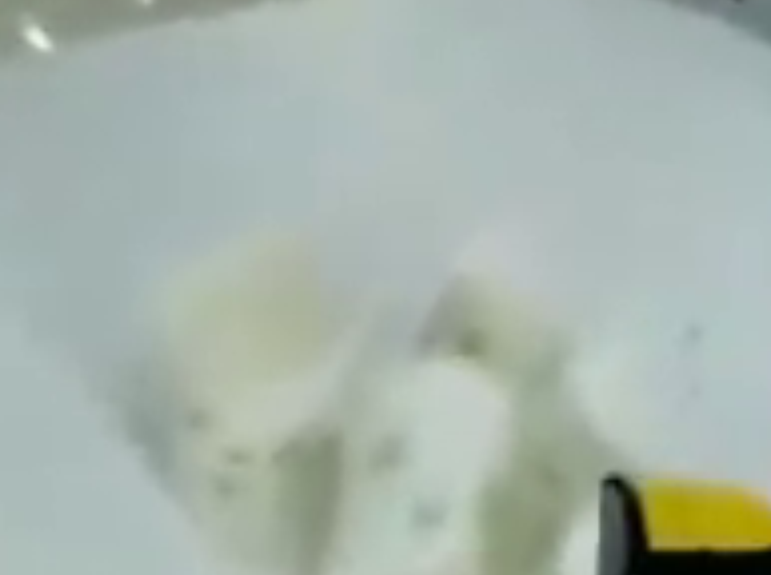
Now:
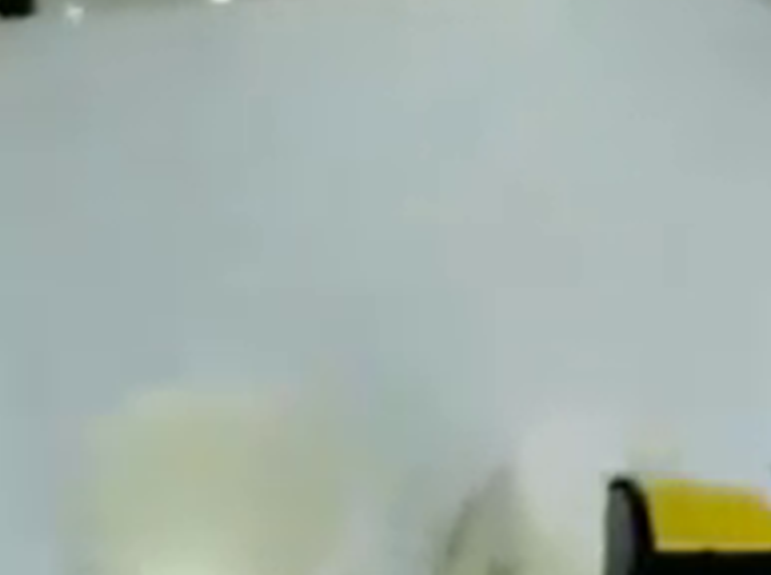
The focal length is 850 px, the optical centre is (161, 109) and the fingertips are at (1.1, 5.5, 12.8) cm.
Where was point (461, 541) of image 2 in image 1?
[435, 331]
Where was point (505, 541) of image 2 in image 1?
[470, 313]
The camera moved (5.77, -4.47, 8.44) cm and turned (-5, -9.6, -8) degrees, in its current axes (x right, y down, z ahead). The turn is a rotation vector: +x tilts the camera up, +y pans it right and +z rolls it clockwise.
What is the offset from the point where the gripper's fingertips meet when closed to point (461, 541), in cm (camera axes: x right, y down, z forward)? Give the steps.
Match in image 1: (435, 331)
Lens distortion: too large to triangulate
Depth by eye ≈ 20.7 cm
Right of the camera ≈ 8.5 cm
Down from the camera ≈ 12.2 cm
Offset = (right, down, depth) − fingertips = (8.5, 12.2, 20.7) − (1.1, 5.5, 12.8) = (7.4, 6.7, 7.9) cm
Between the fingers? no
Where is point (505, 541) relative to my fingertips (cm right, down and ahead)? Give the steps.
Match in image 1: (470, 313)
Lens distortion: too large to triangulate
Depth by eye ≈ 19.0 cm
Right of the camera ≈ 9.1 cm
Down from the camera ≈ 11.4 cm
Offset = (right, down, depth) − fingertips = (9.1, 11.4, 19.0) − (1.1, 5.5, 12.8) = (8.0, 5.9, 6.2) cm
Between the fingers? no
